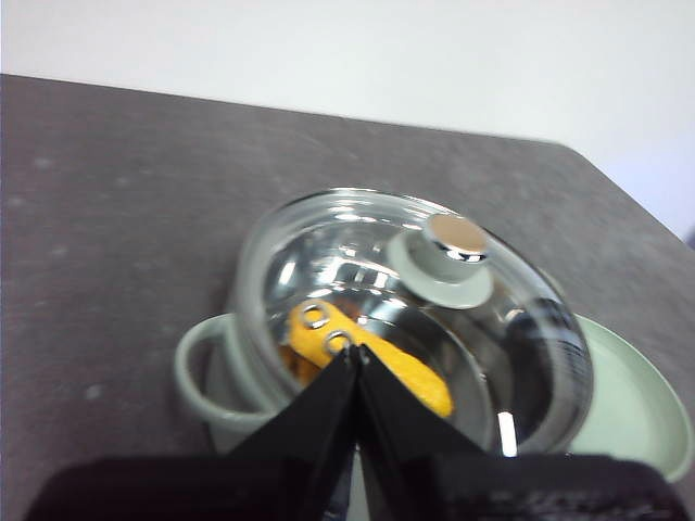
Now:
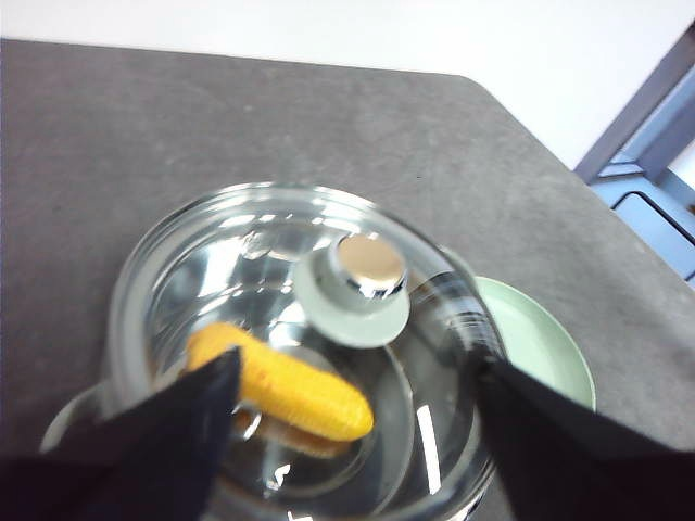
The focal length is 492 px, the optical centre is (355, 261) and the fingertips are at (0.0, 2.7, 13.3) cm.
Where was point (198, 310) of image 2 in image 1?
[302, 296]
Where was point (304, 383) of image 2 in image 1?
[388, 357]
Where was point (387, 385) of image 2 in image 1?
[465, 378]
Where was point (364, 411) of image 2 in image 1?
[443, 393]
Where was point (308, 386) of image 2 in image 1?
[392, 361]
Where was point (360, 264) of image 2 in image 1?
[449, 238]
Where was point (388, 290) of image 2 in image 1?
[472, 256]
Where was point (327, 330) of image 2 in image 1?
[416, 291]
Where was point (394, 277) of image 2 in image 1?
[478, 251]
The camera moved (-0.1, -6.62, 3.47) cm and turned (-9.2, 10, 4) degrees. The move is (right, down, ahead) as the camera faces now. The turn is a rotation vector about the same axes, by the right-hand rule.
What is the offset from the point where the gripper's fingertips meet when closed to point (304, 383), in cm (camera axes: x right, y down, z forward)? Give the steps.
Match in image 1: (388, 357)
Lens distortion: small
Corrected for the turn = (388, 357) rotated by (9.2, -10, -4) degrees = (306, 277)
Disparity in y = 277 - 383 = -106 px
Pixels from centre = 277 - 261 = 16 px
Depth = (focal length * move down - pixels from centre * move ahead) / disparity = (492 * (-6.62) - 16 * 3.47) / (-106) = (-3257.04 - 55.52) / (-106) = -3312.56 / (-106) = 31.3 cm
Right of the camera = (x - centre x) * depth / focal length = (304 - 355) * 31.3 / 492 = -3.2 cm
Down from the camera = (y - centre y) * depth / focal length = (383 - 261) * 31.3 / 492 = 7.8 cm
Offset = (right, down, depth) - fingertips = (-3.2, 7.8, 31.3) - (0.0, 2.7, 13.3) = (-3.2, 5.1, 18.0) cm
If I closed now, would that point be between the fingertips? no
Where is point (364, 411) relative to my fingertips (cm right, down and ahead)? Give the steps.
Match in image 1: (443, 393)
Lens distortion: small
Corrected for the turn = (443, 393) rotated by (9.2, -10, -4) degrees = (361, 306)
Disparity in y = 306 - 411 = -105 px
Pixels from centre = 306 - 261 = 45 px
Depth = (focal length * move down - pixels from centre * move ahead) / disparity = (492 * (-6.62) - 45 * 3.47) / (-105) = (-3257.04 - 156.15) / (-105) = -3413.19 / (-105) = 32.5 cm
Right of the camera = (x - centre x) * depth / focal length = (364 - 355) * 32.5 / 492 = 0.6 cm
Down from the camera = (y - centre y) * depth / focal length = (411 - 261) * 32.5 / 492 = 9.9 cm
Offset = (right, down, depth) - fingertips = (0.6, 9.9, 32.5) - (0.0, 2.7, 13.3) = (0.6, 7.2, 19.2) cm
If I closed now, would that point be between the fingertips? no
